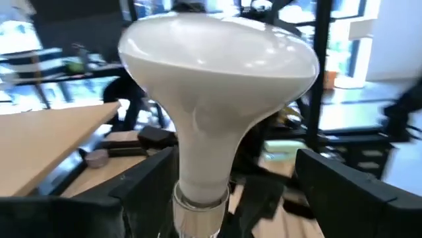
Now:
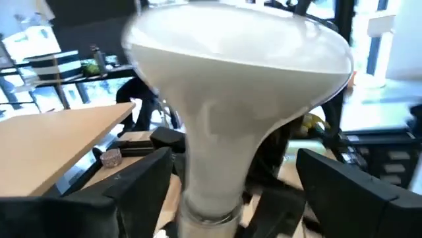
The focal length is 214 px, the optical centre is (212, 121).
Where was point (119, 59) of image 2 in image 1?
[104, 58]
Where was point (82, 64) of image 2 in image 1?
[64, 62]
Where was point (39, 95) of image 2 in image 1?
[18, 94]
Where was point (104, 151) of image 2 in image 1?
[89, 151]
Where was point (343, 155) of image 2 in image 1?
[322, 153]
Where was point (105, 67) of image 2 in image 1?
[89, 65]
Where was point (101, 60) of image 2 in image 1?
[84, 58]
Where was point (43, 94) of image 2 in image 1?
[22, 93]
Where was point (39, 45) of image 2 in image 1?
[17, 41]
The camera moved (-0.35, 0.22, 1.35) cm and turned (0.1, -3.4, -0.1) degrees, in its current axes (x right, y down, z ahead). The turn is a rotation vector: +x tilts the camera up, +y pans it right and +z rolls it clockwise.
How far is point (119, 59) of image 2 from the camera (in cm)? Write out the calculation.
Match in image 1: (104, 58)
Lens distortion: small
Without the rotation = (104, 58) rotated by (-0.1, 3.4, 0.1) degrees = (120, 60)
Parallax in x = 120 − 119 = 1 px, too small to triangulate
Depth by eye ≈ 243.1 cm
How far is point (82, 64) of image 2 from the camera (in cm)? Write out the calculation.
Match in image 1: (64, 62)
Lens distortion: small
Without the rotation = (64, 62) rotated by (-0.1, 3.4, 0.1) degrees = (82, 64)
Parallax in x = 82 − 82 = 0 px, too small to triangulate
Depth by eye ≈ 231.3 cm
